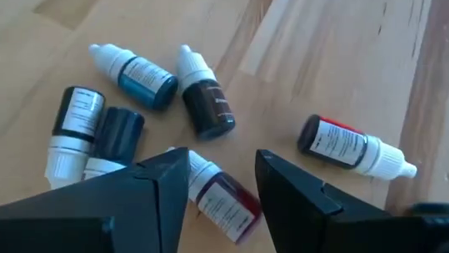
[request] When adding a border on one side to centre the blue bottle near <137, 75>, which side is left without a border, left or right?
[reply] right
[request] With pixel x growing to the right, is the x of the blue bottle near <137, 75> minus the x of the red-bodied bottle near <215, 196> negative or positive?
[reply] negative
